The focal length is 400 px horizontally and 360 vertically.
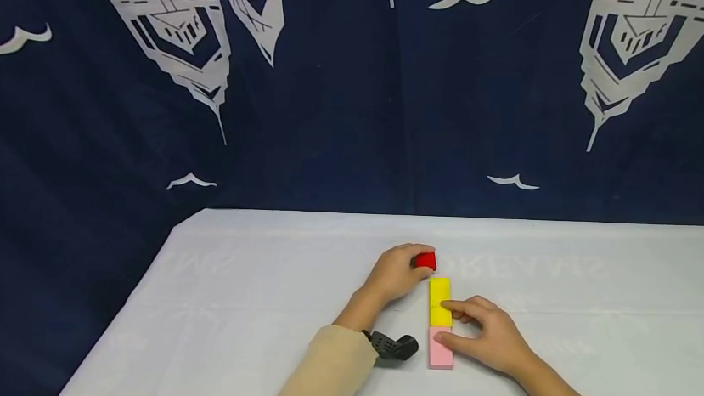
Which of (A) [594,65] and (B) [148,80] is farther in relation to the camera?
(B) [148,80]

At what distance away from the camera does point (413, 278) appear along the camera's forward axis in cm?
56.4

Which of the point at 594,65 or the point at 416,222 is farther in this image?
the point at 416,222

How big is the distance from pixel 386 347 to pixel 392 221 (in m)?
0.29

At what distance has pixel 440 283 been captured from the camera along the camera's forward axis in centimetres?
58.4

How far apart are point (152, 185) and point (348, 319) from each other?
414mm

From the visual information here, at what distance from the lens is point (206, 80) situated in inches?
24.07

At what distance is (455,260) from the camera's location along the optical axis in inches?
25.09

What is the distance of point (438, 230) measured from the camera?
0.68 metres

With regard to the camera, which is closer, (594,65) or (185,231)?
(594,65)

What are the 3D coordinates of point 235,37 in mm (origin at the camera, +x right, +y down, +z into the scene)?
(-141, -219, 536)

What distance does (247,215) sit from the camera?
0.77 meters

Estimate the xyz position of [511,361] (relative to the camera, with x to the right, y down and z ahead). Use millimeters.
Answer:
(187, 214, 447)

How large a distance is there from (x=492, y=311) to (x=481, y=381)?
0.10 meters

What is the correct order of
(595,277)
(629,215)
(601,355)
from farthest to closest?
(629,215), (595,277), (601,355)

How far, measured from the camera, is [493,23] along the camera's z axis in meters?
0.48

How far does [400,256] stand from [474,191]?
20.5cm

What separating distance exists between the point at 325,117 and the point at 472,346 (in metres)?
0.40

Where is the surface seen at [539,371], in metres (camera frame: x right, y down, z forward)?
(0.215, 0.221, 0.431)

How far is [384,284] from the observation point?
52.6 cm

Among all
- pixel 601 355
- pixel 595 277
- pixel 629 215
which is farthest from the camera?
pixel 629 215

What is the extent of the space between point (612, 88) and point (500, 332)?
373 millimetres

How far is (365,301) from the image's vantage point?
50.7cm
